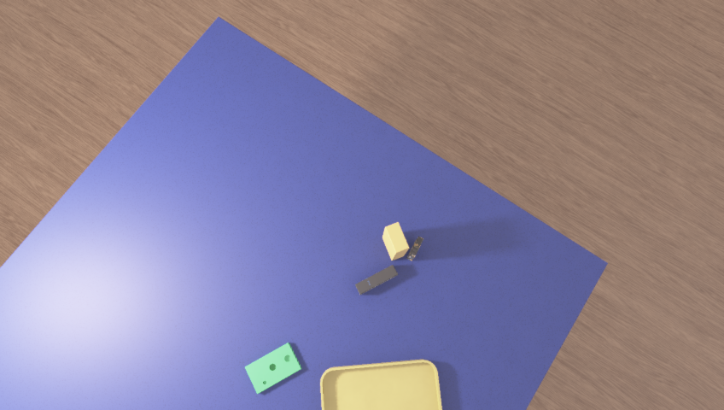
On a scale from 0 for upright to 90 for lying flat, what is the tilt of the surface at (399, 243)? 89°
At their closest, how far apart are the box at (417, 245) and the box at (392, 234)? 6 mm
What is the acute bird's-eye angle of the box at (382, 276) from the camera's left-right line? 28°
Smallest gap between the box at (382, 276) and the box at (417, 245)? 27 mm
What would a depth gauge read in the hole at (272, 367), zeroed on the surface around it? 7 mm
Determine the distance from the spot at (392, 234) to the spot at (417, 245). 60 mm
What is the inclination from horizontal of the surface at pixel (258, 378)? 1°
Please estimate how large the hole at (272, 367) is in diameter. 10 mm
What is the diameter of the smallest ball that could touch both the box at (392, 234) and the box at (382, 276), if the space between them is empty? 8 mm
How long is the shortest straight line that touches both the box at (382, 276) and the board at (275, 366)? 135 mm
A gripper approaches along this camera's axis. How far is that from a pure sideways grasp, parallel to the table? 76°
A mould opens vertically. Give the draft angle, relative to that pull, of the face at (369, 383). 90°
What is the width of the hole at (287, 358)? 10 mm
